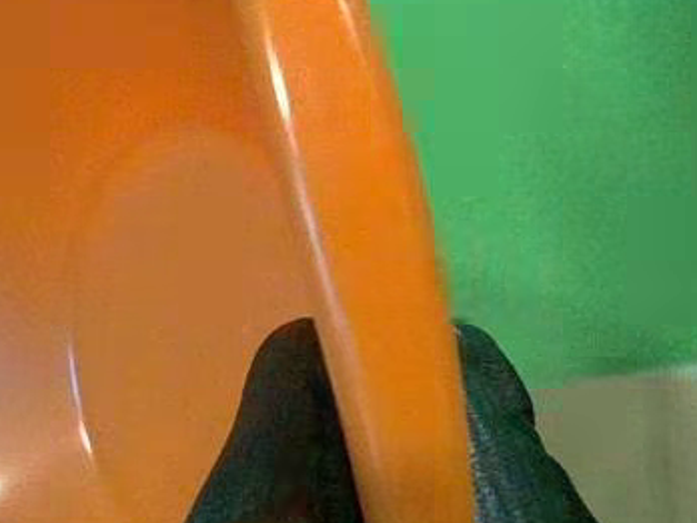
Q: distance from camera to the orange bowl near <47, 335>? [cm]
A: 17.0 cm
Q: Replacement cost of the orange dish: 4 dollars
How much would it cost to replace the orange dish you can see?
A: 4 dollars
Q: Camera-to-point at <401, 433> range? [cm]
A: 6.0 cm
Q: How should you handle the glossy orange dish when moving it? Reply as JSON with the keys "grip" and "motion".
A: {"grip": "firm but gentle, as the surface is smooth", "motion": "slow and steady"}
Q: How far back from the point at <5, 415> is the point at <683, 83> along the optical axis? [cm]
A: 12.6 cm
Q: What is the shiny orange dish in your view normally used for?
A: Holding or serving food
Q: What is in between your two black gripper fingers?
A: The rim of the orange bowl
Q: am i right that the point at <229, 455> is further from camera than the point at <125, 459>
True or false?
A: false
